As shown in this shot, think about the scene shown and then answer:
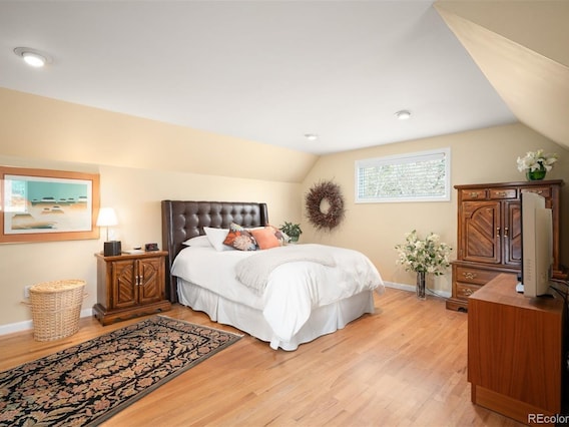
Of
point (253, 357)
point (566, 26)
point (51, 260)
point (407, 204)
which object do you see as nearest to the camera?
point (566, 26)

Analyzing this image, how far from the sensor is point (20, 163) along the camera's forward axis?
9.81ft

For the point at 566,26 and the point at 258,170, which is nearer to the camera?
the point at 566,26

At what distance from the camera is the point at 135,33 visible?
179 cm

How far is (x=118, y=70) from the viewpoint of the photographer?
7.38 feet

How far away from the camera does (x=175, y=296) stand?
12.9 ft

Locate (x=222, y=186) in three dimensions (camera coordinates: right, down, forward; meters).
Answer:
(-1.06, -0.45, 4.94)

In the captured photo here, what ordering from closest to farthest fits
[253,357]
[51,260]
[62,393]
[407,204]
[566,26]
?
[566,26] < [62,393] < [253,357] < [51,260] < [407,204]

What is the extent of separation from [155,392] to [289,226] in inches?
146

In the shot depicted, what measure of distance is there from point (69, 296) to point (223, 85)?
102 inches

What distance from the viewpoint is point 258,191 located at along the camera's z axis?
5515 mm

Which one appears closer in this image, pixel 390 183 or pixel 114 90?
pixel 114 90

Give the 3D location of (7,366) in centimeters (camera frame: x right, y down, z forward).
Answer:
(-225, 124, 228)

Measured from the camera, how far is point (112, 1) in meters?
1.51

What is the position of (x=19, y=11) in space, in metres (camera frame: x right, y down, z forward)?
(-1.47, -1.12, 1.56)

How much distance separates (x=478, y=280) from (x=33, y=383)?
4560 millimetres

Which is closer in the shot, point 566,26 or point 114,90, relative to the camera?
point 566,26

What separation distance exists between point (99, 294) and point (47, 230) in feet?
3.07

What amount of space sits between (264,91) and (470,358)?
2.63m

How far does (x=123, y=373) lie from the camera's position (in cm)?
220

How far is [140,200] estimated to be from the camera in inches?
155

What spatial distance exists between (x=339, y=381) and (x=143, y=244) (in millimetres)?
3055

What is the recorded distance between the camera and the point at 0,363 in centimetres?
232
